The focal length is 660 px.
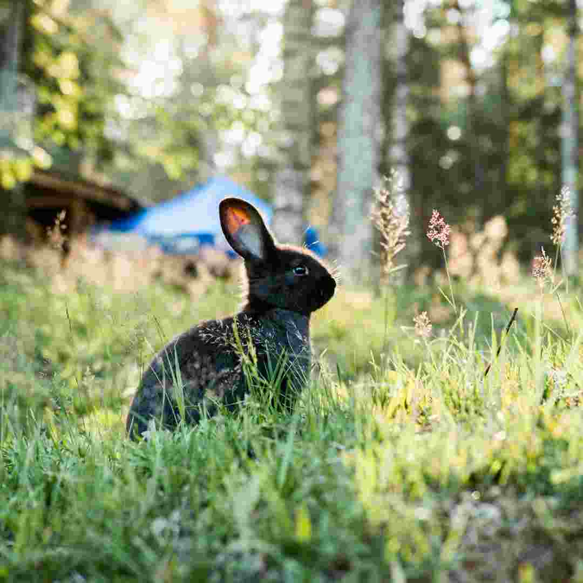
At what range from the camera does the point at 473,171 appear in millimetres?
25641

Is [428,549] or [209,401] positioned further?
[209,401]

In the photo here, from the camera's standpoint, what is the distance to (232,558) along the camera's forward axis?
181 centimetres

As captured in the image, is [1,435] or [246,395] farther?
[1,435]

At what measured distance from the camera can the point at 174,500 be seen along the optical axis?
2160 millimetres

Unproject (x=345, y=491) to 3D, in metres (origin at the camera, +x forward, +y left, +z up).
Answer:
(1.92, -0.16, -0.58)

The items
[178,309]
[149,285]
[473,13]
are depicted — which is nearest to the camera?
[178,309]

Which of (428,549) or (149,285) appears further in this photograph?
(149,285)

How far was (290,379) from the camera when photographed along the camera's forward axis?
311 centimetres

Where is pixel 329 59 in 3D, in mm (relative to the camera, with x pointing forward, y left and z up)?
(26609, -1529, 9335)

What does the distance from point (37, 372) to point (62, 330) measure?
1.39 m

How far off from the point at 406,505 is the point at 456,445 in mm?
325

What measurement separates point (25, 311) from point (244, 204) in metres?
4.90

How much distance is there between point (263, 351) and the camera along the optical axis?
3.42m

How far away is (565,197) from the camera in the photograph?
2816 mm

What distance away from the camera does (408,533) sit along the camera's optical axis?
1.75 metres

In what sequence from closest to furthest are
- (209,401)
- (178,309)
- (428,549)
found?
(428,549) < (209,401) < (178,309)

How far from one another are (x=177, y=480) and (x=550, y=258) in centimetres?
182

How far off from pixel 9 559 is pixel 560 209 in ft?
8.18

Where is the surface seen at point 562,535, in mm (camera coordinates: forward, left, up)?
(1745, -713, -643)

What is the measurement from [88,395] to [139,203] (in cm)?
1781

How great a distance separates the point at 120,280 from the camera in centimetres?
814

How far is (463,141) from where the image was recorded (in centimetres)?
2609
